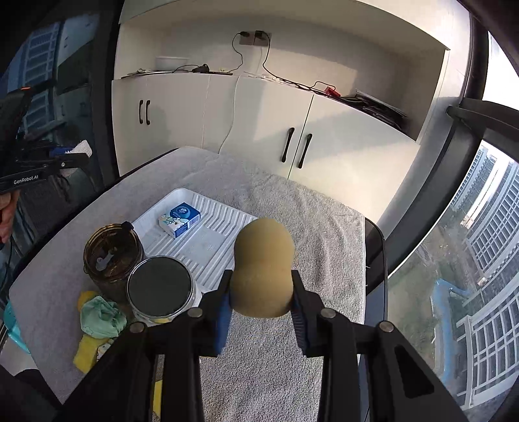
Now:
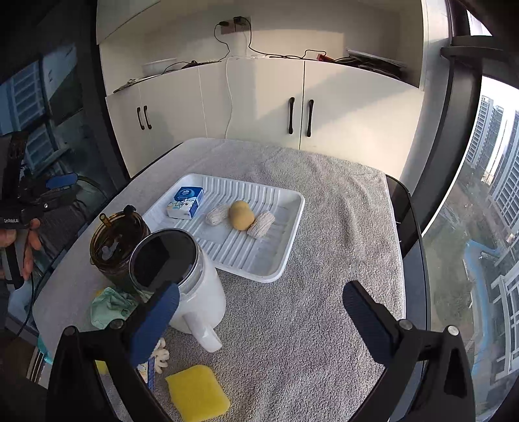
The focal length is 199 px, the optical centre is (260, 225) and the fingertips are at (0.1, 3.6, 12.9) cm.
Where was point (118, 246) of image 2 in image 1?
[112, 259]
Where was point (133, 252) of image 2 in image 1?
[130, 274]
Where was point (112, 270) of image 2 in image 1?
[105, 283]
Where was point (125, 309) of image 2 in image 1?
[114, 319]
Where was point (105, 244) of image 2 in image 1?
[99, 253]
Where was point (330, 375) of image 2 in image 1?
[289, 394]
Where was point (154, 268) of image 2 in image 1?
[151, 293]
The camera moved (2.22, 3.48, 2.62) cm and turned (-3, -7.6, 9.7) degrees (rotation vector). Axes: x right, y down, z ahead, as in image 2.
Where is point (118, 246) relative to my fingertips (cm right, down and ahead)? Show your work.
Match in image 1: (112, 259)
Lens distortion: large, but it has little effect on this depth
Corrected for the turn = (112, 259) rotated by (3, 7.6, -9.7) degrees = (157, 266)
Parallax in x = 157 - 118 = 39 px
Pixels from centre = 157 - 260 = -103 px
Depth = (focal length · move right - pixels from centre · move ahead) / parallax = (199 · 2.22 - (-103) · 2.62) / 39 = (441.78 - (-269.86)) / 39 = 711.64 / 39 = 18.2 cm
Right of the camera ≈ -15.9 cm
Down from the camera ≈ 2.4 cm
From the fingertips = (right, down, depth) - fingertips = (-15.9, 2.4, 18.2) - (0.1, 3.6, 12.9) = (-16.0, -1.2, 5.3) cm
Would closing now pinch that exact spot? no
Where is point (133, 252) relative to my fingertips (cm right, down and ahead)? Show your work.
Match in image 1: (130, 274)
Lens distortion: large, but it has little effect on this depth
Corrected for the turn = (130, 274) rotated by (3, 7.6, -9.7) degrees = (174, 277)
Parallax in x = 174 - 133 = 41 px
Pixels from centre = 174 - 260 = -86 px
Depth = (focal length · move right - pixels from centre · move ahead) / parallax = (199 · 2.22 - (-86) · 2.62) / 41 = (441.78 - (-225.32)) / 41 = 667.1 / 41 = 16.3 cm
Right of the camera ≈ -12.2 cm
Down from the camera ≈ 2.6 cm
From the fingertips = (right, down, depth) - fingertips = (-12.2, 2.6, 16.3) - (0.1, 3.6, 12.9) = (-12.3, -1.0, 3.4) cm
Would closing now pinch that exact spot? no
